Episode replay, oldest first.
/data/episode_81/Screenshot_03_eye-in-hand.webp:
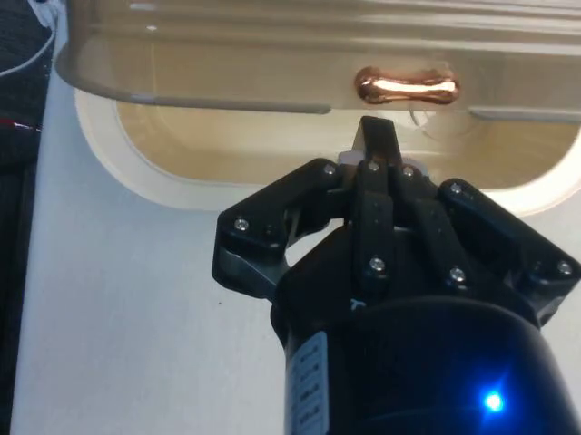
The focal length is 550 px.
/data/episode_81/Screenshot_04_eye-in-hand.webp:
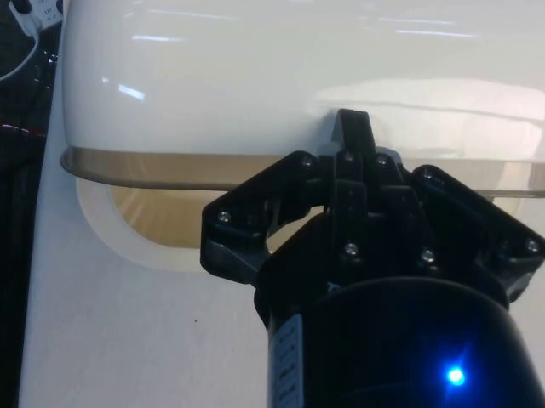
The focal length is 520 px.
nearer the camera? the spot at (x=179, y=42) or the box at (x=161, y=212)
spot at (x=179, y=42)
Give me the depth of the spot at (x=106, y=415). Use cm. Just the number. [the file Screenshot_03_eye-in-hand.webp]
55.9
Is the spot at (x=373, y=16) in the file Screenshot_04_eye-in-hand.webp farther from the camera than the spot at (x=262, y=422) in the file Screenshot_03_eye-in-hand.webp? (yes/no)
no
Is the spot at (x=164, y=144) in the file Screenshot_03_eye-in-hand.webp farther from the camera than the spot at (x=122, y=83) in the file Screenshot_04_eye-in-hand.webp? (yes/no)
yes
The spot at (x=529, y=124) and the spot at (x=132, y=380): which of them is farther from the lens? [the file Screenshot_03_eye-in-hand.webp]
spot at (x=132, y=380)
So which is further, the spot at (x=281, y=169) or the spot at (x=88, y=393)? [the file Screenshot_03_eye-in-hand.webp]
spot at (x=88, y=393)
